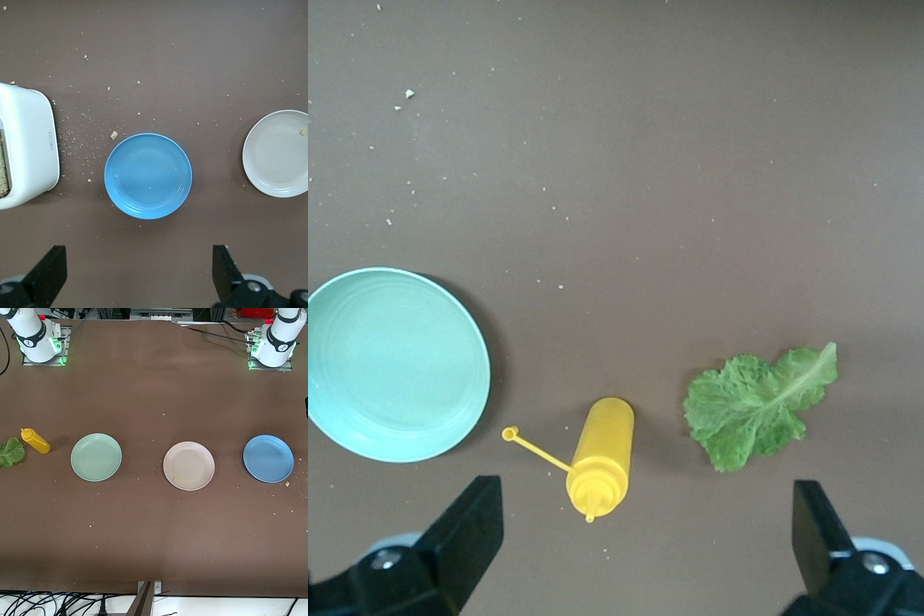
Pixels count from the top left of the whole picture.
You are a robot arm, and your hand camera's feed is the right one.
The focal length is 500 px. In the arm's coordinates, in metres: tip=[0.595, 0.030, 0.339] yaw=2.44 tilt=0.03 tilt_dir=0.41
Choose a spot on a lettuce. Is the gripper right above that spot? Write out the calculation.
Lettuce: at (747, 407)
Going straight down, the gripper lands at: (674, 322)
Offset right in the image ≈ 0.072 m
Offset up in the image ≈ -0.085 m
Image right, in the arm's axes = (cos(yaw), sin(yaw)) = (cos(2.44), sin(2.44)) = (-0.764, 0.645)
Image up, in the arm's axes = (-sin(yaw), cos(yaw)) = (-0.645, -0.764)
Move = offset right * image right + offset up * image up = 0.072 * (-0.764, 0.645) + (-0.085) * (-0.645, -0.764) = (0.000, 0.111) m
New position = tip + move = (0.595, 0.030) + (0.000, 0.111) = (0.595, 0.141) m
Length of the move = sqrt(0.000^2 + 0.111^2) = 0.111 m
Lined up (within 0.02 m)? 0.111 >= 0.02, so no
